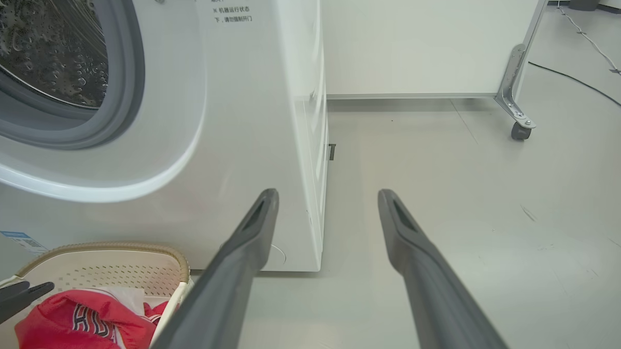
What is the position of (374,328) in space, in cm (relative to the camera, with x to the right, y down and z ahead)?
(9.8, 23.7, 38.8)

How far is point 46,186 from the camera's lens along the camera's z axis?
0.340 metres

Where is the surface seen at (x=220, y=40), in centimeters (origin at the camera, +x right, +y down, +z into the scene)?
(-6.7, -10.0, 18.9)

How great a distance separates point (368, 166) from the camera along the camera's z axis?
2.224 ft

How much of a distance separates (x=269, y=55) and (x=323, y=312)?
385mm

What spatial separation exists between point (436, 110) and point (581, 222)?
521 mm

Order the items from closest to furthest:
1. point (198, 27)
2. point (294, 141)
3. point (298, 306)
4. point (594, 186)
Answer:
point (198, 27)
point (294, 141)
point (298, 306)
point (594, 186)

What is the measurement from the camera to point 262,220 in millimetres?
83

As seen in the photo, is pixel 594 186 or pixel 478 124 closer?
pixel 594 186

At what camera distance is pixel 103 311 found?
314mm

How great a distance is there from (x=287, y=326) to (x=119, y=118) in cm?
36.5

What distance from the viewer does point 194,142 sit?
0.263 metres

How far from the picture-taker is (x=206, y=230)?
0.365 meters

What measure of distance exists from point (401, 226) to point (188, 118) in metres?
0.242

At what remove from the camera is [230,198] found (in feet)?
1.026

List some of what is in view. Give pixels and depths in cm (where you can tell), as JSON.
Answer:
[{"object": "wheeled panel", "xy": [520, 127], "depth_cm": 68.9}, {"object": "cable", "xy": [581, 80]}, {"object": "washing machine", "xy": [245, 91], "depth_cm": 21.5}]

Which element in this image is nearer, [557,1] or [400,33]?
[400,33]

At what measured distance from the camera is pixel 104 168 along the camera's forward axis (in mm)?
320
